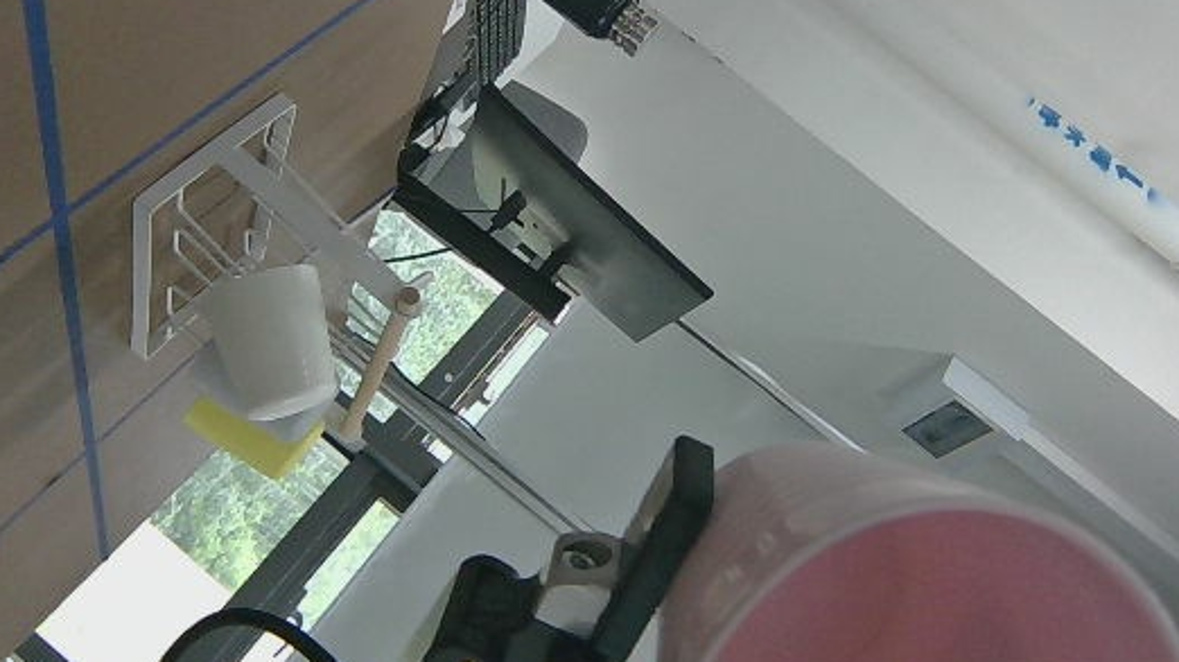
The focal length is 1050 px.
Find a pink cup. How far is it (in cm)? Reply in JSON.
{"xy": [850, 584], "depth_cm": 20.5}
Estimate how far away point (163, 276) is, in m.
0.773
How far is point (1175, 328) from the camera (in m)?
2.487
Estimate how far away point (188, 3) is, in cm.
54.9
